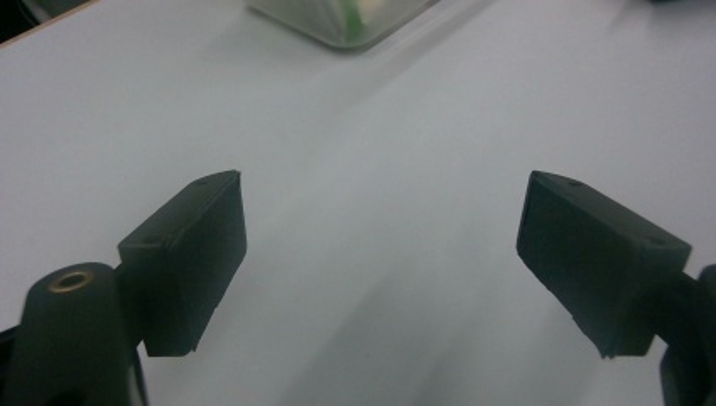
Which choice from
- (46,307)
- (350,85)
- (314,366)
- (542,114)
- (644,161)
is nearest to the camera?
(46,307)

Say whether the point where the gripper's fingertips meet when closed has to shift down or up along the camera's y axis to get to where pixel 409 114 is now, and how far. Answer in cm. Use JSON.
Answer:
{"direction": "up", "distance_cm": 4.3}

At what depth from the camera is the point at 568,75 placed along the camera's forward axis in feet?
0.66

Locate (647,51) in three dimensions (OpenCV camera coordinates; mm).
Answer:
(163, -85, 205)

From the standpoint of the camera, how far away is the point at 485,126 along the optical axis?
0.605 feet

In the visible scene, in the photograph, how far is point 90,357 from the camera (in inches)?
2.00

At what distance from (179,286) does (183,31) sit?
0.27m

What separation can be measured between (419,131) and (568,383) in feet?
0.41

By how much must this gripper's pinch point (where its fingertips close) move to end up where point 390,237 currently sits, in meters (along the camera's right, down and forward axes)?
(0.009, 0.019, 0.046)

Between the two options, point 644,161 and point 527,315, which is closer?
point 527,315

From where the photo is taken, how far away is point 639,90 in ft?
0.61

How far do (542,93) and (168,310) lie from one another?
198 millimetres

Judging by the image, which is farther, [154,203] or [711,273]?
[154,203]

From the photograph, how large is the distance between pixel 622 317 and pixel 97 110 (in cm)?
27.9

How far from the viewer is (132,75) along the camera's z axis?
0.25 meters

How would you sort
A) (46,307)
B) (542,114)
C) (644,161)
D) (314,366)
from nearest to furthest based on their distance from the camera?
(46,307)
(314,366)
(644,161)
(542,114)

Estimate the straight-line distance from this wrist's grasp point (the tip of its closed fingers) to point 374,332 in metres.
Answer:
0.06

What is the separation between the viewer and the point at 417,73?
0.21 m

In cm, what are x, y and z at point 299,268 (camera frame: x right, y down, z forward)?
(-2.4, 2.6, 15.0)

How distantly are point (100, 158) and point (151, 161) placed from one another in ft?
0.11

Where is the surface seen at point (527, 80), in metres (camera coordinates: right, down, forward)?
(0.094, -0.068, 0.201)

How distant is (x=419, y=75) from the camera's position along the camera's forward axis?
21.3 centimetres

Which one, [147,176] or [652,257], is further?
[147,176]

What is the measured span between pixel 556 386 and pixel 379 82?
16.9 cm

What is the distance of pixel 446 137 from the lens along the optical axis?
0.18m

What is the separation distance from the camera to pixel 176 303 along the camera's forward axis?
7.2 cm

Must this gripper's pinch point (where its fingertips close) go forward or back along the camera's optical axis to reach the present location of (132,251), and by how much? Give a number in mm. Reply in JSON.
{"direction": "back", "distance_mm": 39}
